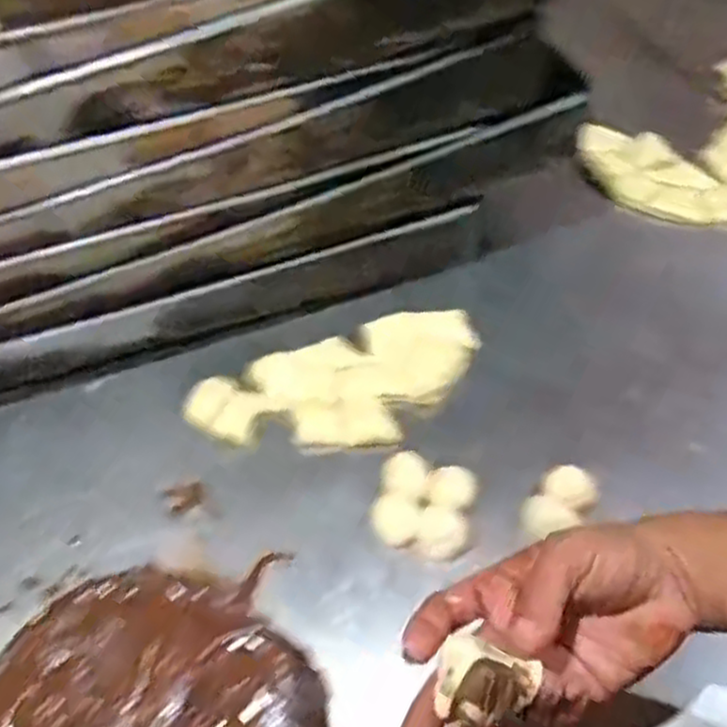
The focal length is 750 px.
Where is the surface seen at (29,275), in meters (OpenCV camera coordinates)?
(-0.248, -0.065, 0.553)

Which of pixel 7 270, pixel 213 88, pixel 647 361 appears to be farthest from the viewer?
pixel 647 361

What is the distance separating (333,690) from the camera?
0.464 meters

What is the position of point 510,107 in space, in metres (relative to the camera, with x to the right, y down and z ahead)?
(0.112, -0.196, 0.576)

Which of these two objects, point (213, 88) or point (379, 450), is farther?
point (379, 450)

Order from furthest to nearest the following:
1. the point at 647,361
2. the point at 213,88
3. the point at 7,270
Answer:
the point at 647,361 > the point at 7,270 > the point at 213,88

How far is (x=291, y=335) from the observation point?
2.227ft

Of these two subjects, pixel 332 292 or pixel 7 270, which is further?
pixel 332 292

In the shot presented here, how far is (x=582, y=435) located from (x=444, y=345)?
0.133 m

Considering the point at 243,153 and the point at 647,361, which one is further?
the point at 647,361

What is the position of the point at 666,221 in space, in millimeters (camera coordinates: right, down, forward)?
(282, -133, 707)

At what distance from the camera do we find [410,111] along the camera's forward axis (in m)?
0.566

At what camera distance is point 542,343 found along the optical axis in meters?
0.632

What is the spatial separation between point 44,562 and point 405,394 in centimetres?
29.6

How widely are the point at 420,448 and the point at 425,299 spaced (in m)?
0.151

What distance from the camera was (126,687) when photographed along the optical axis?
0.413 m

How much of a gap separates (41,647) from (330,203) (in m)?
0.374

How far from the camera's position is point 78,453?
59.5cm

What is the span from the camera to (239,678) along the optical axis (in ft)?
1.365

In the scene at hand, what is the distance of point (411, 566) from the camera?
518mm

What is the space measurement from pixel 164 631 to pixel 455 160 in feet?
1.336

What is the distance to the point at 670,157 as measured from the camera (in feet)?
2.440

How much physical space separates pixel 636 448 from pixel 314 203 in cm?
30.9
